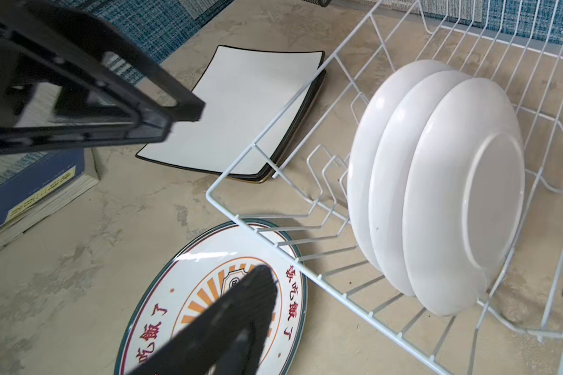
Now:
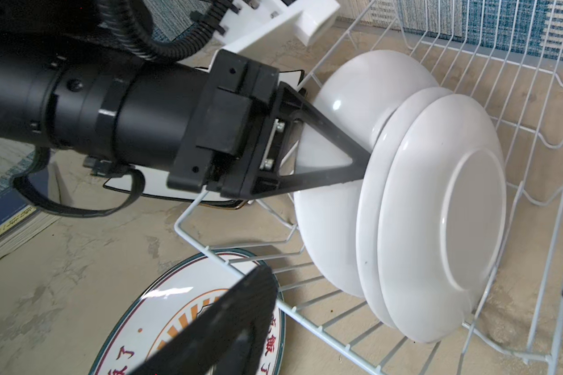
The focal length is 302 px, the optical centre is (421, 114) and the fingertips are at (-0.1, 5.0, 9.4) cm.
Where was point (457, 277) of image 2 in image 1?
[476, 256]
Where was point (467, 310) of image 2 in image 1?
[482, 289]
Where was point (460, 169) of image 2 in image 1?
[482, 152]
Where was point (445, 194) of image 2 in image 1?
[467, 176]
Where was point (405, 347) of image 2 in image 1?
[422, 319]
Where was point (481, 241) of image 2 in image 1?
[499, 223]
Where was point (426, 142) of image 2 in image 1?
[451, 123]
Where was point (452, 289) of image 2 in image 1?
[470, 267]
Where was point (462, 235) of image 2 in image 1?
[482, 216]
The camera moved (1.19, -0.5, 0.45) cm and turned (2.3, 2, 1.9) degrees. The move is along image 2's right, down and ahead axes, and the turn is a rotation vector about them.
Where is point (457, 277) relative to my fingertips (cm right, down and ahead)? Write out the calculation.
Match in image 1: (476, 256)
Lens distortion: small
With the camera's turn undone = (476, 256) rotated by (-2.3, -2, -1.9) degrees = (471, 268)
Parallax in x = 471 - 457 = 14 px
Pixels from centre = 471 - 421 = 50 px
Depth = (focal length * move right - pixels from centre * move ahead) / parallax = (302 * 1.19 - 50 * 0.45) / 14 = (359.38 - 22.5) / 14 = 336.88 / 14 = 24.1 cm
Right of the camera ≈ 2.9 cm
Down from the camera ≈ 12.3 cm
From the fingertips = (right, down, depth) - fingertips = (2.9, 12.3, 24.1) - (-0.1, 5.0, 9.4) = (3.0, 7.3, 14.7) cm
If I closed now, would that point be between the fingertips? no
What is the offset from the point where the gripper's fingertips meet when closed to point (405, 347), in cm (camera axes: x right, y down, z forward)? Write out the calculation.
Match in image 1: (422, 319)
Lens distortion: small, but non-square pixels can throw off triangulation
Depth by eye ≈ 30.0 cm
Right of the camera ≈ -1.6 cm
Down from the camera ≈ 21.7 cm
From the fingertips = (right, down, depth) - fingertips = (-1.6, 21.7, 30.0) - (-0.1, 5.0, 9.4) = (-1.5, 16.7, 20.6) cm
If I closed now, would that point be between the fingertips? no
